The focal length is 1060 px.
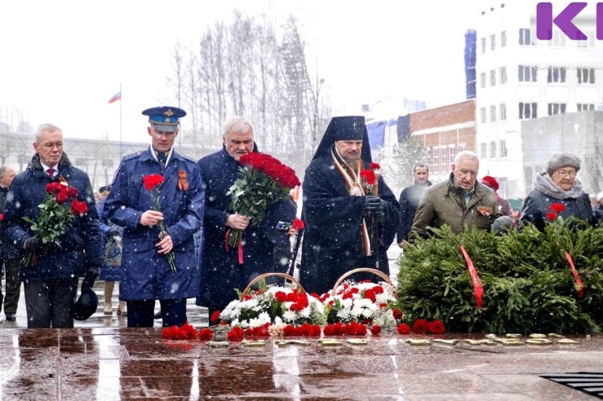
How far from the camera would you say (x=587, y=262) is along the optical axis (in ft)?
25.6

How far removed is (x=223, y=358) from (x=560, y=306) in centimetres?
268

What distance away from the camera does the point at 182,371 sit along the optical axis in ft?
18.6

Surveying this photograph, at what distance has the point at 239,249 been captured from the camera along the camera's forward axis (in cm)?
861

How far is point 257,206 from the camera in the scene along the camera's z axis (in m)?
8.50

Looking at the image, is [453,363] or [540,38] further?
[540,38]

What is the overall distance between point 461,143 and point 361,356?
2806 inches

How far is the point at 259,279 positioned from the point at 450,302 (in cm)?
149

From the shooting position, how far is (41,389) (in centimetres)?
506

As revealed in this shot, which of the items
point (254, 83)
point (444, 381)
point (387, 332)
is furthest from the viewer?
point (254, 83)

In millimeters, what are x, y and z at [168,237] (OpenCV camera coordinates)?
(-979, 273, 7791)

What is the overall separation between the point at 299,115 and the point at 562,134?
15806 mm

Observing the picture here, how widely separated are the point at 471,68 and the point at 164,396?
249ft

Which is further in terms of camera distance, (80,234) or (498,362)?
(80,234)

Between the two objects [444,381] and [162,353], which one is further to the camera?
[162,353]

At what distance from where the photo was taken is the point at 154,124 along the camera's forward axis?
8174 millimetres

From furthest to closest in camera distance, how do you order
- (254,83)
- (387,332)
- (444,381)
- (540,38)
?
(540,38), (254,83), (387,332), (444,381)

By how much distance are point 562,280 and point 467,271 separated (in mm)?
690

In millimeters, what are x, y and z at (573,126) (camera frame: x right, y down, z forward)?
(14352, -3901, 55880)

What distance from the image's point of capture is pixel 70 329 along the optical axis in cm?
771

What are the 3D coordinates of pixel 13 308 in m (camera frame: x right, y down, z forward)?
(-3.58, 1.34, 13.15)

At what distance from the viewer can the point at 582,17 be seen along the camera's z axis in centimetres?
6385

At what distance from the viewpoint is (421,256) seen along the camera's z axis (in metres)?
7.97
